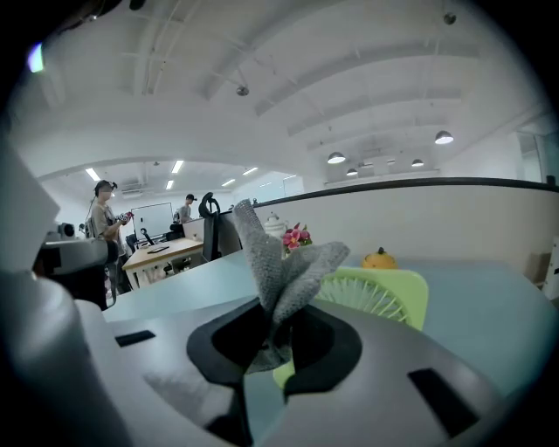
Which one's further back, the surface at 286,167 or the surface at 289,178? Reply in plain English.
The surface at 289,178 sits farther back.
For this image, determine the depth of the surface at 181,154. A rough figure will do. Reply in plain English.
175 centimeters, roughly.
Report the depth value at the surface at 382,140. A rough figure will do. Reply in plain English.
About 366 centimeters from the camera.
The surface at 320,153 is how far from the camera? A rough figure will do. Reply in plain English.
About 491 centimeters from the camera.
